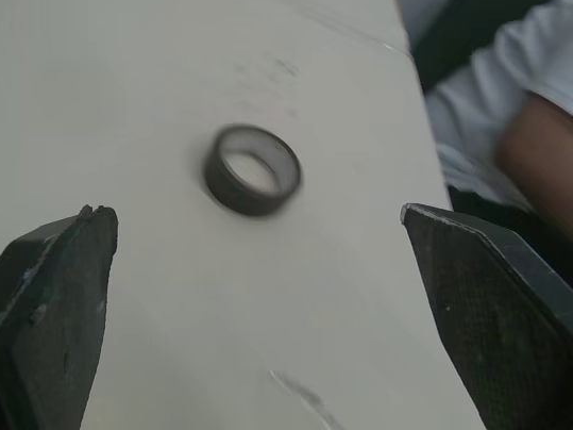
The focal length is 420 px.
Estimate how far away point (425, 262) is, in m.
0.093
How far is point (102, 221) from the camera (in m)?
0.095
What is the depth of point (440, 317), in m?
0.085
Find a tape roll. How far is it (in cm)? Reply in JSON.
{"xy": [257, 196], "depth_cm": 20.4}
